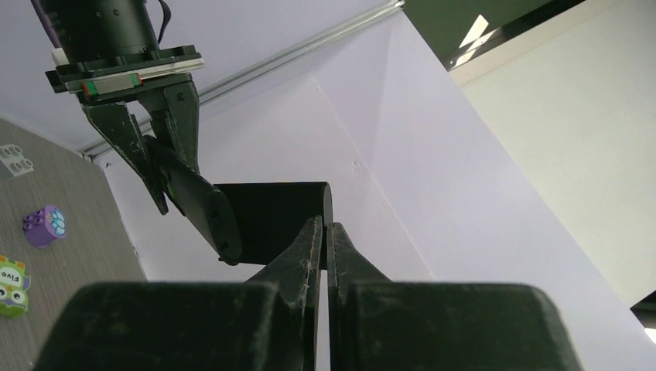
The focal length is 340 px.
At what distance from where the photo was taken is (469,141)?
87.8 cm

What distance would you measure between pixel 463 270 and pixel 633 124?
0.820 meters

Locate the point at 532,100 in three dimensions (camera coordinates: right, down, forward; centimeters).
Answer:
(66.4, -28.4, 108.8)

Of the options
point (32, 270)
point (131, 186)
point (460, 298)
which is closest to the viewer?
point (460, 298)

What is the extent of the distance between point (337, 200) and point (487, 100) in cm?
63.7

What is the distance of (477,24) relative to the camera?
1.681 meters

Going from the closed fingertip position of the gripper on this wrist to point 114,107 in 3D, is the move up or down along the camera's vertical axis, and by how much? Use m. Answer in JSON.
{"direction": "up", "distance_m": 0.065}

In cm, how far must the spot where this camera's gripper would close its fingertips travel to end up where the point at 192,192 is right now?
6.5

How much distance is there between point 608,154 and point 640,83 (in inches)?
12.61

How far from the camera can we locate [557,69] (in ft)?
3.701

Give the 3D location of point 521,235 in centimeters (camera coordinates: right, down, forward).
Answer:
(46.7, 11.9, 81.2)

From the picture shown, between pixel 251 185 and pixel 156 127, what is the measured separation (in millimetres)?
118

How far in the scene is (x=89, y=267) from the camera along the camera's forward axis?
0.590 metres

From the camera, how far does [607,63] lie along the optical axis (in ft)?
3.738

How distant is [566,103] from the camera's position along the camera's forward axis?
1.085 meters

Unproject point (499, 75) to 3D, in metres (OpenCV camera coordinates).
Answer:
(0.570, -0.375, 1.118)

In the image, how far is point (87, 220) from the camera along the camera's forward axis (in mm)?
655

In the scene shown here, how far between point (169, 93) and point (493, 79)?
114.7 centimetres

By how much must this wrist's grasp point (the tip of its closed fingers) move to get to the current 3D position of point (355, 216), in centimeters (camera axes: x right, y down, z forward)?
(6.6, 5.8, 67.7)

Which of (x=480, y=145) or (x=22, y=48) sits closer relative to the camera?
(x=22, y=48)

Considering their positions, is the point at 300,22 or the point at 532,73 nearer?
the point at 300,22

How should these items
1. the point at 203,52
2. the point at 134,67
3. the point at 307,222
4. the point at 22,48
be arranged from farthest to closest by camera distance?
the point at 203,52 → the point at 22,48 → the point at 134,67 → the point at 307,222

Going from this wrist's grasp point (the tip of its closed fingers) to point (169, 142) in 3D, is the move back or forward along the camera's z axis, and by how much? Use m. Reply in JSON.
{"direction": "forward", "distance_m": 0.073}

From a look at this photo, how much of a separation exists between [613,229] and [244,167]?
41.69 inches

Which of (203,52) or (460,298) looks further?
(203,52)

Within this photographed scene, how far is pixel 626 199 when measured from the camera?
987mm

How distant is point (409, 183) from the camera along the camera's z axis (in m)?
0.849
